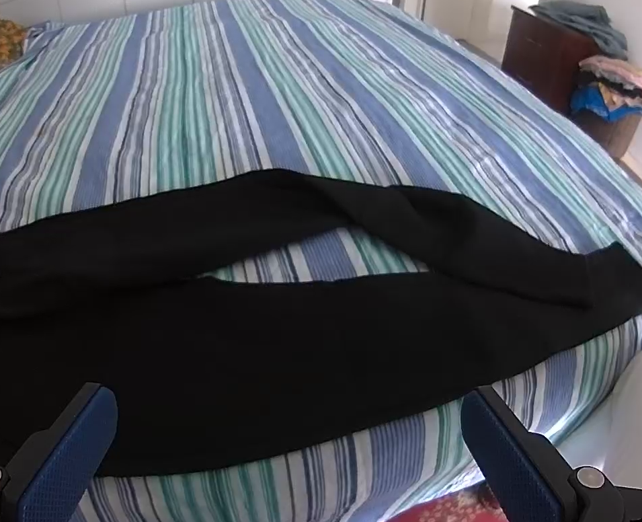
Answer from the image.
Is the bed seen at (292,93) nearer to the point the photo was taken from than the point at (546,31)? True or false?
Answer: True
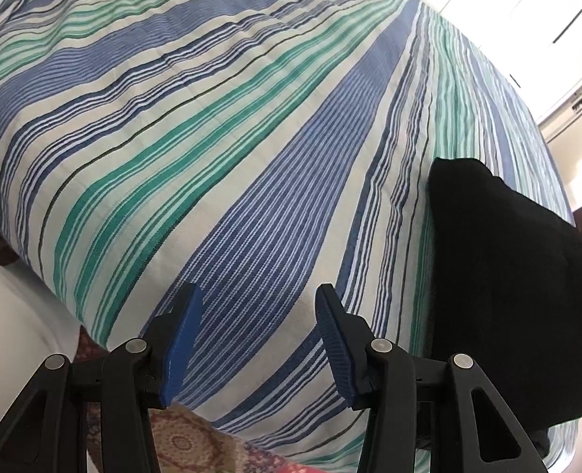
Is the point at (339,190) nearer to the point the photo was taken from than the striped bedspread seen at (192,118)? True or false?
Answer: False
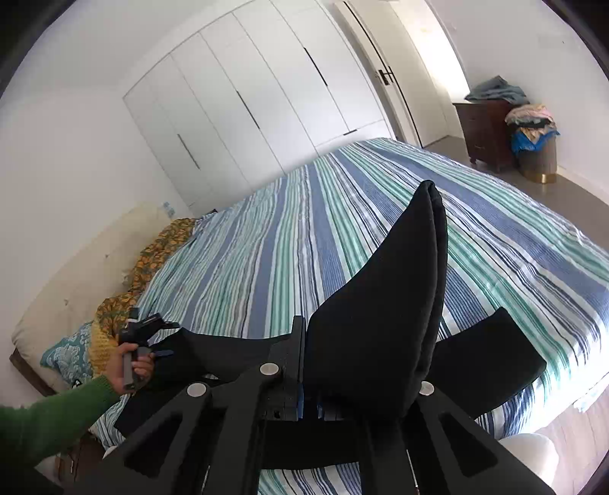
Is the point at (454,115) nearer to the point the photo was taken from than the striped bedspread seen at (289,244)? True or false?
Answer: False
